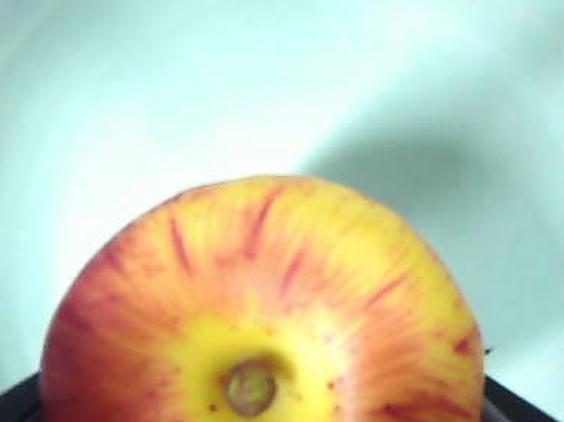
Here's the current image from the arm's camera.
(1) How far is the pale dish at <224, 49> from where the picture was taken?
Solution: 6.9 in
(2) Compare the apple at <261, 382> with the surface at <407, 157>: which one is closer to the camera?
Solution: the apple at <261, 382>
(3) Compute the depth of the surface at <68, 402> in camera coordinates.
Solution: 3.5 in
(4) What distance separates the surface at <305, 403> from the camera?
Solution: 3.4 in
